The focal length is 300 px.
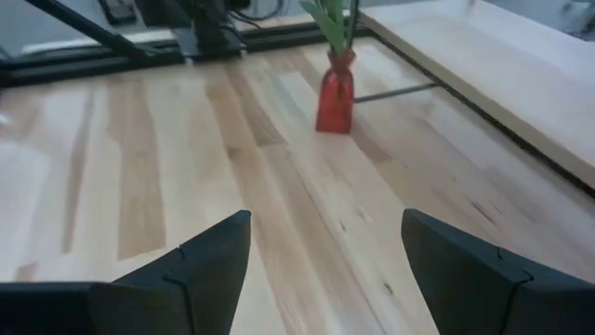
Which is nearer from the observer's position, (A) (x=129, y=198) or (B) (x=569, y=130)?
(B) (x=569, y=130)

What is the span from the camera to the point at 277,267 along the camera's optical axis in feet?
0.966

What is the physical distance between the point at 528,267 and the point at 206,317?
0.072 m

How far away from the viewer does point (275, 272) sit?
0.955ft

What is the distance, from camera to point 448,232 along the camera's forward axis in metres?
0.084

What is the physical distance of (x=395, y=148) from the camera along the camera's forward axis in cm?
42.4

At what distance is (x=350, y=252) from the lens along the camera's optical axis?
1.011 feet

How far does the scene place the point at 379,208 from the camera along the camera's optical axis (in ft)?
1.144

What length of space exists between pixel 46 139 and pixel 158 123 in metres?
0.150

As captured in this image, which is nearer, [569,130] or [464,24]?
[569,130]

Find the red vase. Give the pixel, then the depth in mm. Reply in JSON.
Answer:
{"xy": [335, 93], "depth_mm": 410}

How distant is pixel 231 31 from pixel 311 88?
0.229m

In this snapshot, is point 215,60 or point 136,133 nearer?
point 136,133

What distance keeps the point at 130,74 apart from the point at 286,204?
418 millimetres

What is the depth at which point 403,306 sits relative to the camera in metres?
0.271

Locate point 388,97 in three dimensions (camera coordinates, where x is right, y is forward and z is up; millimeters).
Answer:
(155, 518, 123)

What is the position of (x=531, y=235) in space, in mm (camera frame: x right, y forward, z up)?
(256, 328, -74)

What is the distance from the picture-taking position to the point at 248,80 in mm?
546
